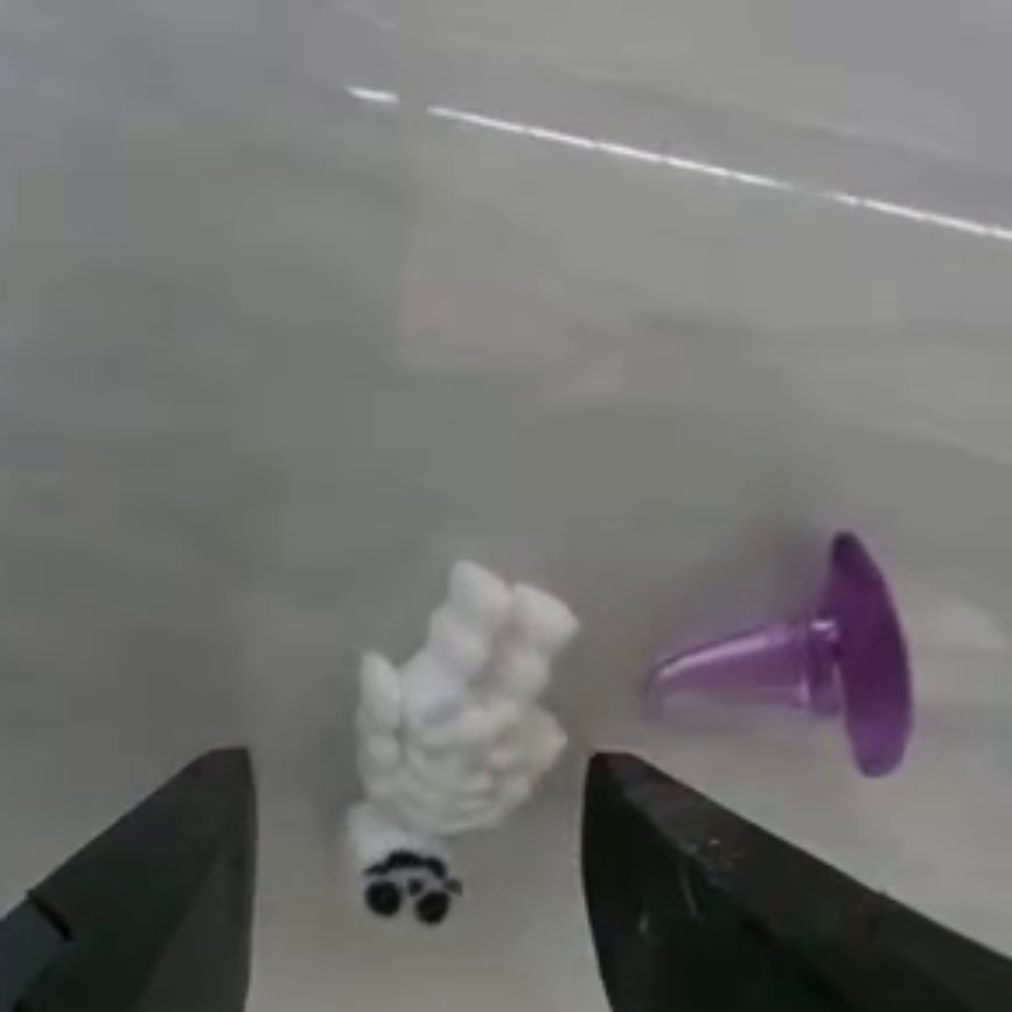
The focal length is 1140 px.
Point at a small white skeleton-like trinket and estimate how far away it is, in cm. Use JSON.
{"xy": [449, 726], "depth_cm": 9.7}
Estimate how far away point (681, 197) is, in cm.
9.3
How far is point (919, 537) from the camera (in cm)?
10.4
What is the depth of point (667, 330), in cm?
9.6
